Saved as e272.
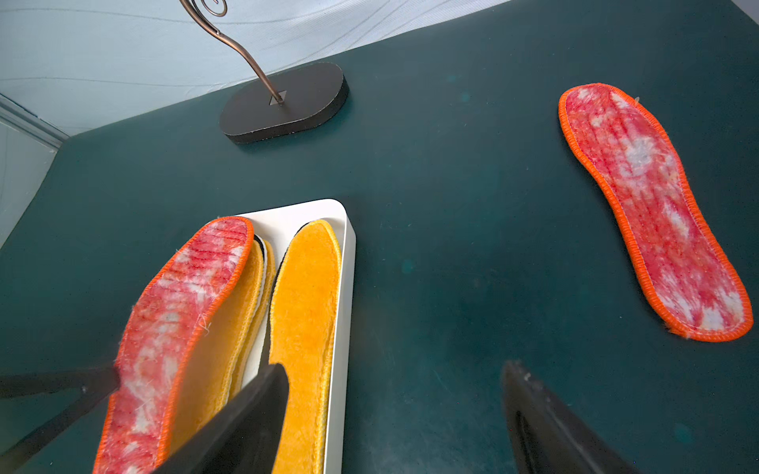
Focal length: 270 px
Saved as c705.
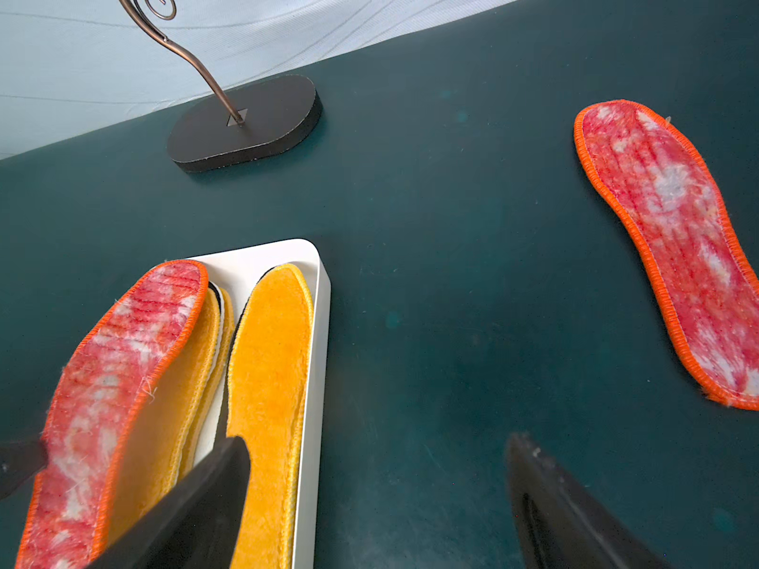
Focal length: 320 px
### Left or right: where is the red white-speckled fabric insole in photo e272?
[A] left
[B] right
[B] right

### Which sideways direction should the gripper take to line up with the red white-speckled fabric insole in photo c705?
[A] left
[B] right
[B] right

